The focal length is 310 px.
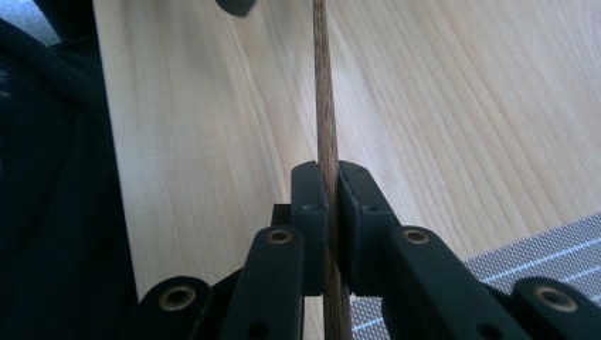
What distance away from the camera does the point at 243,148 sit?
17.8cm

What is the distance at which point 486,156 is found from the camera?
0.600 ft

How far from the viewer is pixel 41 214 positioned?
0.552ft

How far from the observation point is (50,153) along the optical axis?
7.06 inches

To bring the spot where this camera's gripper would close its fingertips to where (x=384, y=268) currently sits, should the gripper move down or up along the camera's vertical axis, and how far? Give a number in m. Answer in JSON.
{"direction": "down", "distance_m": 0.017}

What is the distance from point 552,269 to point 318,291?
0.159 metres

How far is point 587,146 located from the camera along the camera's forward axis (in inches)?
7.38

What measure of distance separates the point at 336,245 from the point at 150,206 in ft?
0.393

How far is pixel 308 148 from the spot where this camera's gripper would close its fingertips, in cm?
7.0

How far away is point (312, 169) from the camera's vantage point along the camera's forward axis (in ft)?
0.338

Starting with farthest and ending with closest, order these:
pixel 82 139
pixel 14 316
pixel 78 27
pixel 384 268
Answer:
pixel 78 27
pixel 82 139
pixel 14 316
pixel 384 268

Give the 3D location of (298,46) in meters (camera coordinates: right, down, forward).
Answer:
(-0.001, -0.081, 0.202)

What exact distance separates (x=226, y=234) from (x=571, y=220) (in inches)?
7.60

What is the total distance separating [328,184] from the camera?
0.096m

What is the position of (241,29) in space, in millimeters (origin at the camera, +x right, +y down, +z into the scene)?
(-39, -93, 204)

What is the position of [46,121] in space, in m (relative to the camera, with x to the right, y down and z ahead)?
(-0.155, -0.030, 0.187)

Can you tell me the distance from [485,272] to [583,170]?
0.091 meters

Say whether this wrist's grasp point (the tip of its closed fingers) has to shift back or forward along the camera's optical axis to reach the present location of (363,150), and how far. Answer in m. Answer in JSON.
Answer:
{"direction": "forward", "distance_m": 0.068}

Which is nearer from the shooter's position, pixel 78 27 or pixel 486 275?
pixel 486 275

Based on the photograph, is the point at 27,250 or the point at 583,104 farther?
the point at 583,104

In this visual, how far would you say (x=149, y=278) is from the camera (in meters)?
0.154

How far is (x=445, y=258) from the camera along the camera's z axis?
0.063 meters

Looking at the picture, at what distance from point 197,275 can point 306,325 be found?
6.0 cm

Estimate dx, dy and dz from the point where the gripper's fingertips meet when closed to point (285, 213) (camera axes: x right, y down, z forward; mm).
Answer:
(-13, 6, -24)

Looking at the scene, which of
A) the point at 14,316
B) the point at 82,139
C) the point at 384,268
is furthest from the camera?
the point at 82,139

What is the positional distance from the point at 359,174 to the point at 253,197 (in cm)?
8.8

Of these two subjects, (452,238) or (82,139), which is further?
(82,139)
